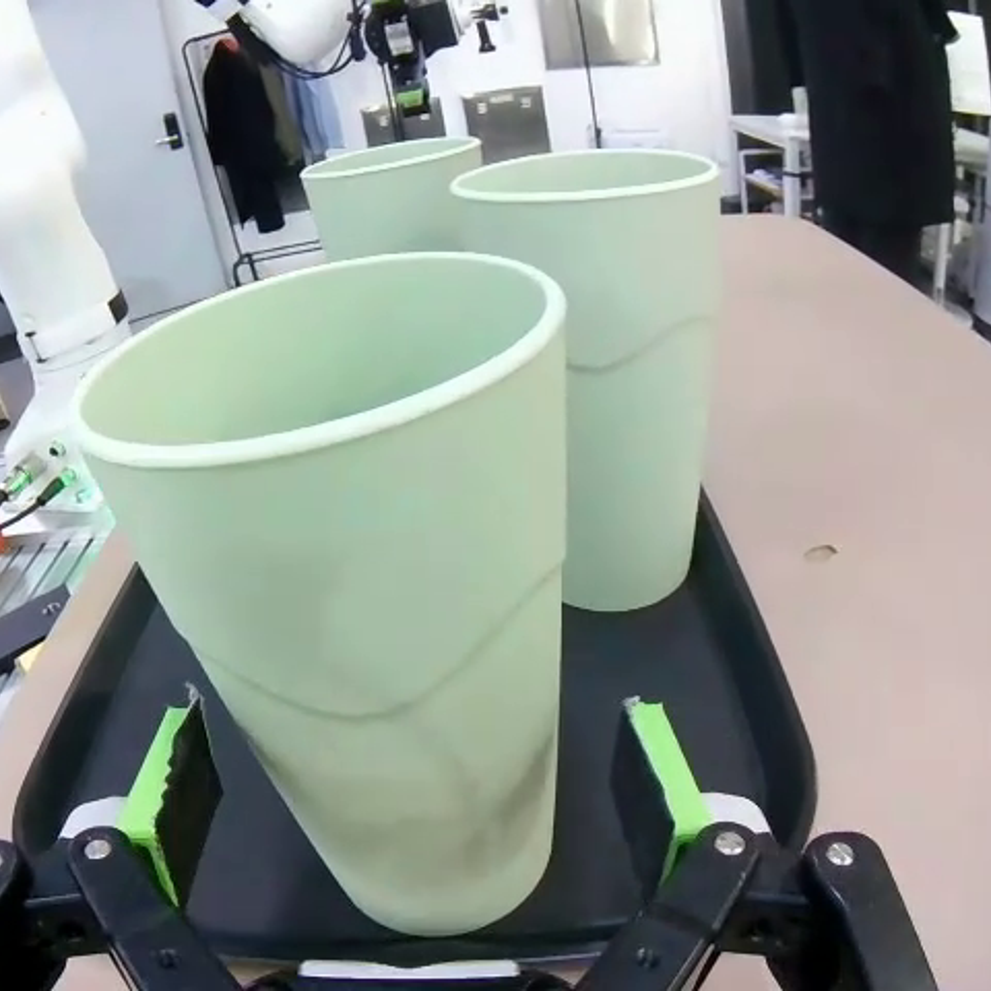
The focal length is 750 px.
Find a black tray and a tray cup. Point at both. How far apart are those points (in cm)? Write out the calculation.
Black tray: at (696, 651), depth ≈ 25.0 cm
Tray cup: at (325, 453), depth ≈ 8.8 cm
Gap across the image ≈ 12.6 cm
Depth gap = 25.0 - 8.8 = 16.2 cm
Total distance = √(gap across the image² + depth gap²) = √(12.6² + 16.2²) = 20.5 cm
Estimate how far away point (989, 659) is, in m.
0.21
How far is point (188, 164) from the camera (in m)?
3.62
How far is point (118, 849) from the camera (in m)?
0.09
